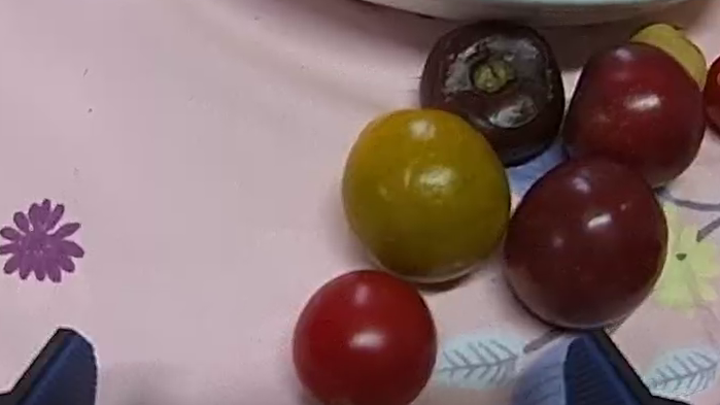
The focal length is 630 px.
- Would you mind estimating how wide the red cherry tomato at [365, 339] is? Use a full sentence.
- A gripper closing on the red cherry tomato at [365, 339] needs an opening of about 3.0cm.
